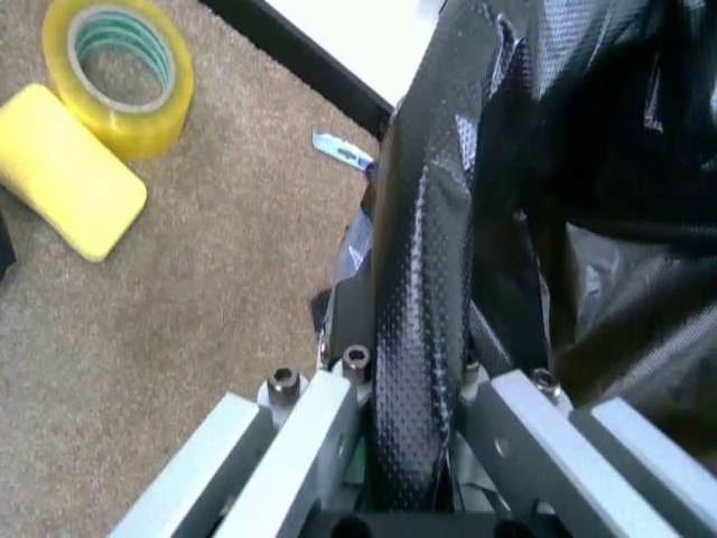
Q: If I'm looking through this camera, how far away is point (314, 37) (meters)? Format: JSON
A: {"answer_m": 0.456}
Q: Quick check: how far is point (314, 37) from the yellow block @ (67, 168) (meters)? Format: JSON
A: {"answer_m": 0.289}
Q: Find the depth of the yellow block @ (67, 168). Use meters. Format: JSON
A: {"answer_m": 0.310}
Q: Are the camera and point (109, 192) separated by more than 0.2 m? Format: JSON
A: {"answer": true}
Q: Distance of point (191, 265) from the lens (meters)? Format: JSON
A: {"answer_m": 0.373}
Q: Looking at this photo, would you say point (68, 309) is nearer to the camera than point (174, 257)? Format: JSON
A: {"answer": true}
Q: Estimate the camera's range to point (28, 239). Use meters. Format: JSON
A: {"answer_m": 0.306}
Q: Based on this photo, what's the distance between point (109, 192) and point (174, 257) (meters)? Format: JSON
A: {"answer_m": 0.071}
